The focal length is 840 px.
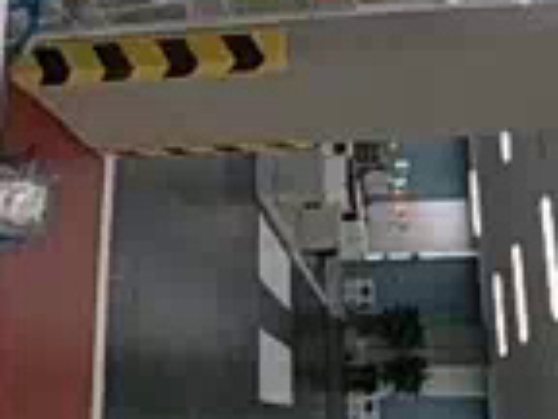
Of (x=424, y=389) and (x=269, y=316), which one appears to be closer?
(x=269, y=316)

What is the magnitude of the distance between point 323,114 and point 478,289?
34.826 feet

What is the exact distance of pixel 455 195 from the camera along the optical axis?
1248.5 centimetres

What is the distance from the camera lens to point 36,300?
2.602 metres

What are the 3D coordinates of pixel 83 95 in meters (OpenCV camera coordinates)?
(-0.608, -0.356, 2.570)

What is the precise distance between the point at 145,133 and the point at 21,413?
39.25 inches

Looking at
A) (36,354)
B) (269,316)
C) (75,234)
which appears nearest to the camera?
(36,354)

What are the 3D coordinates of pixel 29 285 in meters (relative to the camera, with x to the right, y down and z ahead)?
(-0.759, 0.227, 2.540)

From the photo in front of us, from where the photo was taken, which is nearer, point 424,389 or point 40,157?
point 40,157

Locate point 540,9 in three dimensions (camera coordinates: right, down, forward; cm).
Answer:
(68.7, -52.8, 221.4)

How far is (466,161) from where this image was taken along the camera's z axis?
12.380 meters

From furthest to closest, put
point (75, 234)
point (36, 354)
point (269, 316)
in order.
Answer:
point (269, 316)
point (75, 234)
point (36, 354)

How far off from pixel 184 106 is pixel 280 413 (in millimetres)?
5166

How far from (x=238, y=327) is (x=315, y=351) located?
440.8 centimetres

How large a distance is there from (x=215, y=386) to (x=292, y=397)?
338.9 cm

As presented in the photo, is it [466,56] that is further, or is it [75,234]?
[75,234]

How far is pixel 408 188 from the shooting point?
12522 millimetres

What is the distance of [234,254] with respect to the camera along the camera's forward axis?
5.765 m

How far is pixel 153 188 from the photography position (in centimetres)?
391.0

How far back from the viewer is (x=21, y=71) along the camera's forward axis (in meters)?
2.431

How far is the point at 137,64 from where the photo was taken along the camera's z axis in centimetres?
235.9

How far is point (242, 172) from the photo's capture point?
6.143 metres

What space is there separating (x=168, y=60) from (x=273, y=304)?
5.175m
